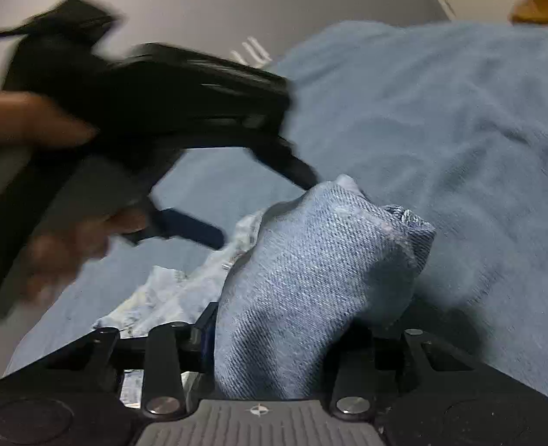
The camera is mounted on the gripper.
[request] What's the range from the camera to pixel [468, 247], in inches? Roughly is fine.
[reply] Roughly 5 in from the viewpoint.
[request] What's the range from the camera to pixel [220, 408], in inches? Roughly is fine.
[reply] Roughly 2 in from the viewpoint.
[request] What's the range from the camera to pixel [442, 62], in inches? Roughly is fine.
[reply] Roughly 11 in from the viewpoint.
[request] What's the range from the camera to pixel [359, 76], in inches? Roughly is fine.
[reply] Roughly 16 in from the viewpoint.
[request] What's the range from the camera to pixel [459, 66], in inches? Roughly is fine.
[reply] Roughly 10 in from the viewpoint.
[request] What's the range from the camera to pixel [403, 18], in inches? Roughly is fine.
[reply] Roughly 73 in from the viewpoint.
